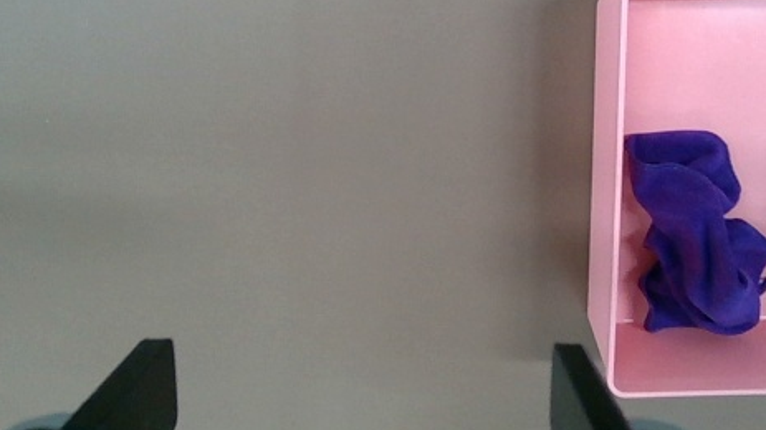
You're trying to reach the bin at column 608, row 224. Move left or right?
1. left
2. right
2
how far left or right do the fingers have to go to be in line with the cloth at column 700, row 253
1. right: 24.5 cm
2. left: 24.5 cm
1
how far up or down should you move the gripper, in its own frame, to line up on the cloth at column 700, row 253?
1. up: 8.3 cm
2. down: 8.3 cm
2
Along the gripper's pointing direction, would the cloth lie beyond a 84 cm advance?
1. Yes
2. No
2
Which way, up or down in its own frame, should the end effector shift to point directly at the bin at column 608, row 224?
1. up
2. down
2
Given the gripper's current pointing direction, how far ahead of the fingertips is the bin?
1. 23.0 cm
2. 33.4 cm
2
